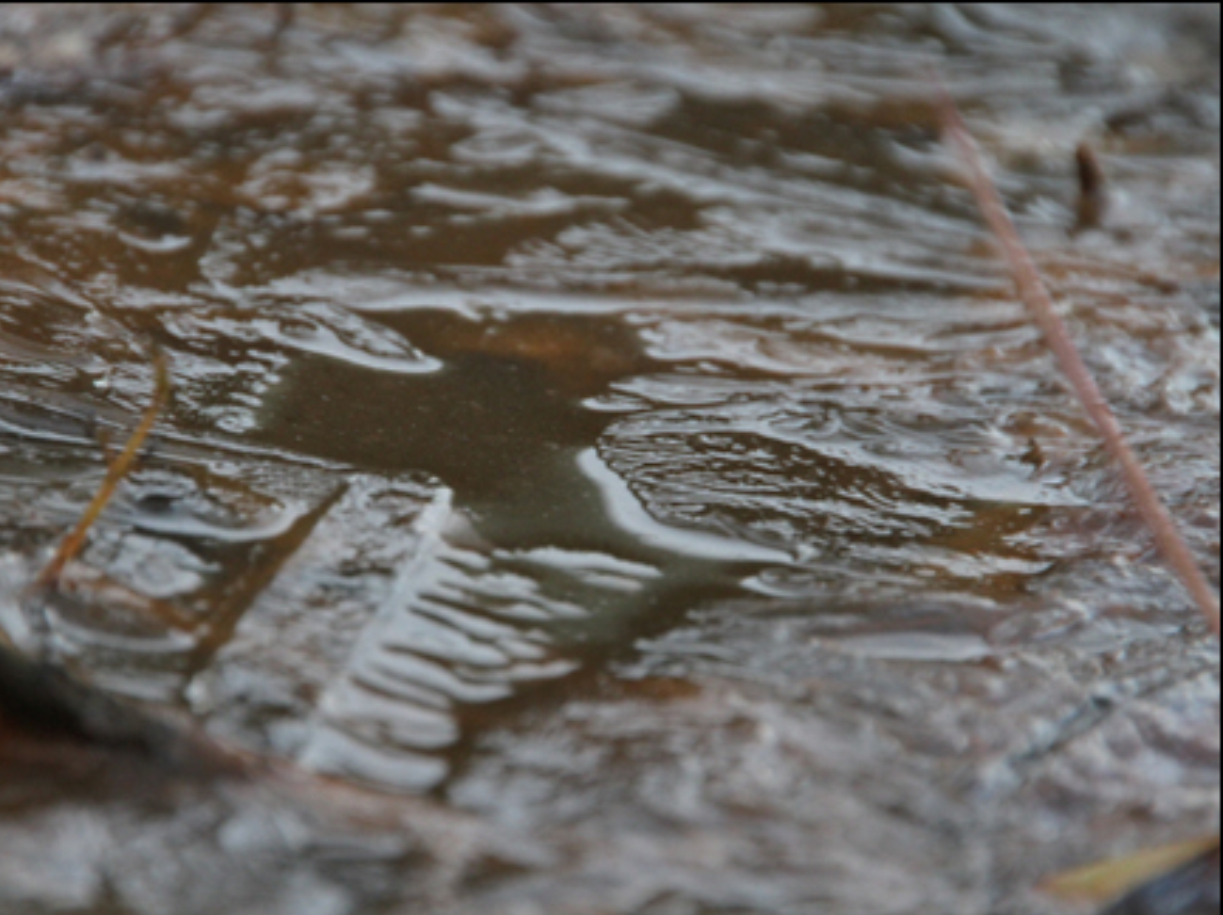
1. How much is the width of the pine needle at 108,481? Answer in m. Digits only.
0.002
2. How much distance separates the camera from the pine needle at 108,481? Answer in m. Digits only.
0.300
